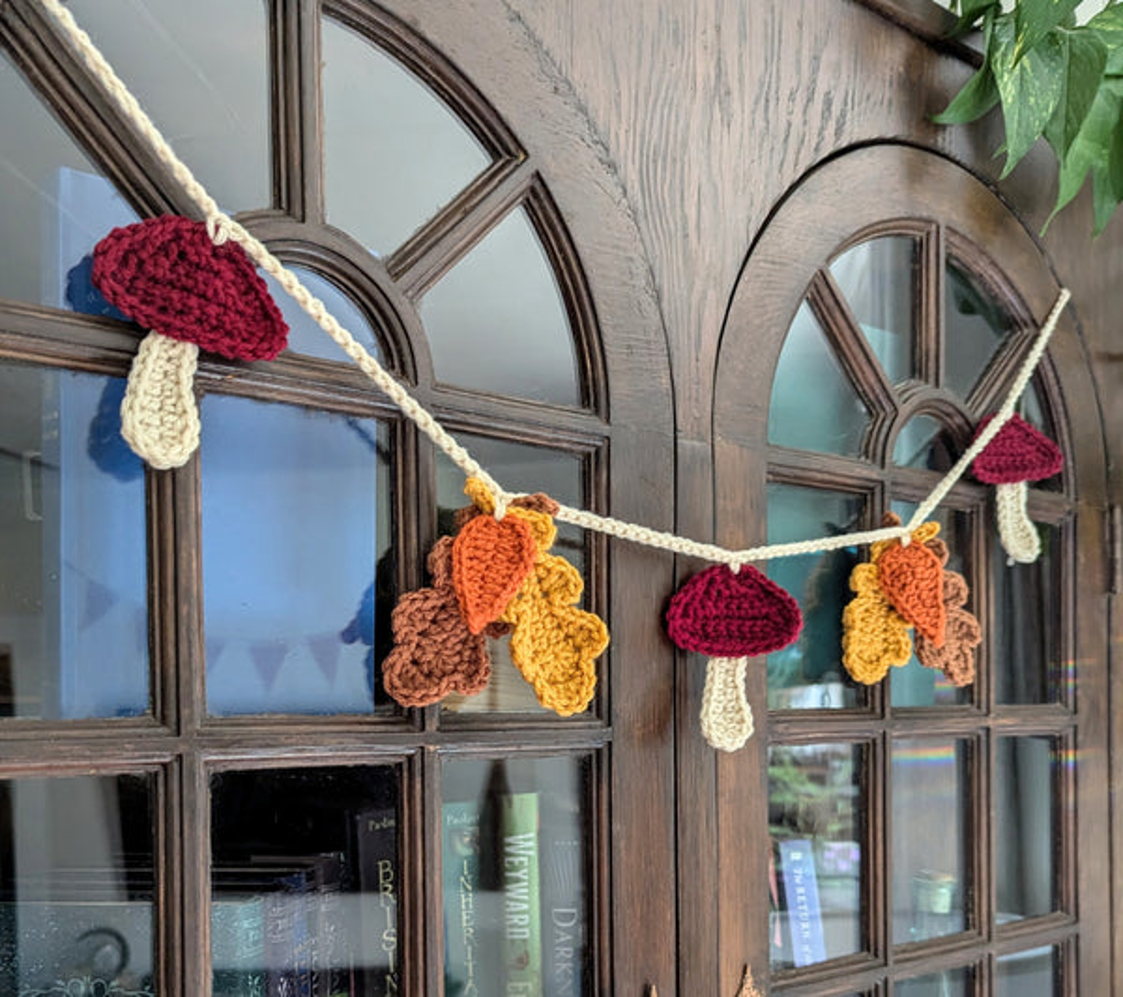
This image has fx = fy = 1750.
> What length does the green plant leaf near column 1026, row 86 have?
105 mm
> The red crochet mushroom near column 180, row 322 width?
87 mm
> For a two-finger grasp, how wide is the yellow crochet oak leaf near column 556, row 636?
53 mm
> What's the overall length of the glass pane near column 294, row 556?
156 mm
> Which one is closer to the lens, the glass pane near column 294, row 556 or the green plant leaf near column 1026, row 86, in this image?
the glass pane
